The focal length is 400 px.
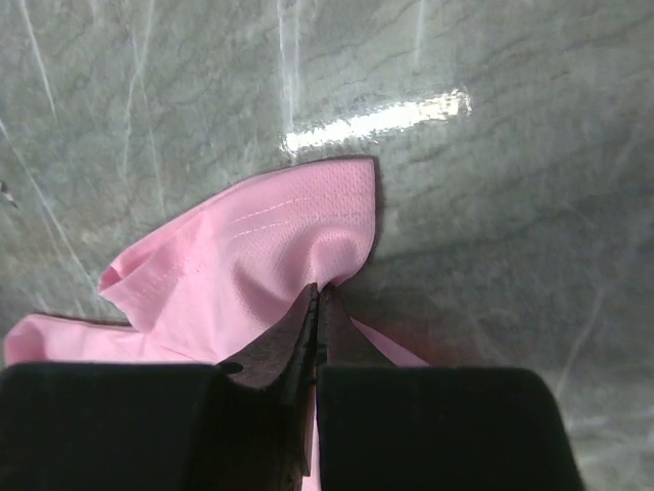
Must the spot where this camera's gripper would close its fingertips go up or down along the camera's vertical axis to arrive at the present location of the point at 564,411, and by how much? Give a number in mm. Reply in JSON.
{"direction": "down", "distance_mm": 33}

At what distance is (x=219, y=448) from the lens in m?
0.036

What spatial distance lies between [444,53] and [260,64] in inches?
2.35

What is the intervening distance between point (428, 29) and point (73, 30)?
0.512ft

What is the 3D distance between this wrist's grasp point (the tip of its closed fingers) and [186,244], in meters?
0.075

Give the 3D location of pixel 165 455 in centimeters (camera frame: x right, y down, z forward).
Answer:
(-1.3, 1.6, 2.9)

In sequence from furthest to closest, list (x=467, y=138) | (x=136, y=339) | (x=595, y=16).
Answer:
(x=136, y=339) → (x=467, y=138) → (x=595, y=16)

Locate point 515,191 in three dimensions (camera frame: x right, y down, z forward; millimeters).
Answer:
(47, -14, 105)

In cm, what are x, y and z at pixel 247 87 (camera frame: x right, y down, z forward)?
(-2.9, -5.2, 13.5)

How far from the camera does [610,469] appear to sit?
0.121 m

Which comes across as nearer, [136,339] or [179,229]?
[179,229]

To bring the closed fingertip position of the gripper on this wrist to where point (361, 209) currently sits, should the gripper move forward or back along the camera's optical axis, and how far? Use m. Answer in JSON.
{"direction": "back", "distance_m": 0.022}

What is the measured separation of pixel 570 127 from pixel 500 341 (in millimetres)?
65

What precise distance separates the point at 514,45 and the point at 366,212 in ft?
0.195

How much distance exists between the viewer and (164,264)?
0.197 m

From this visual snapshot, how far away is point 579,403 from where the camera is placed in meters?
0.118

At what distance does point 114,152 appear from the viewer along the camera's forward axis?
188mm

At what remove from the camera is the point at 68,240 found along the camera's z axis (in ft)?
0.817

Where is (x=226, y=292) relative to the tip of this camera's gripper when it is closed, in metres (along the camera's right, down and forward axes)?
(-0.041, 0.002, 0.020)

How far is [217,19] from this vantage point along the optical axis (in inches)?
5.13

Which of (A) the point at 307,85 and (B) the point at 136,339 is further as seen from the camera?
(B) the point at 136,339

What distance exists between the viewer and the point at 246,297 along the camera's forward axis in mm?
163

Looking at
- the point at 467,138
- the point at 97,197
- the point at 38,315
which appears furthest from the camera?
the point at 38,315

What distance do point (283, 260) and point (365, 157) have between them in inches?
2.00

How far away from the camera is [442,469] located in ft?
0.094

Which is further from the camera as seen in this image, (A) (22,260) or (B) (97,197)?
(A) (22,260)

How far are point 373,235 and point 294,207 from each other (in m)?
0.030
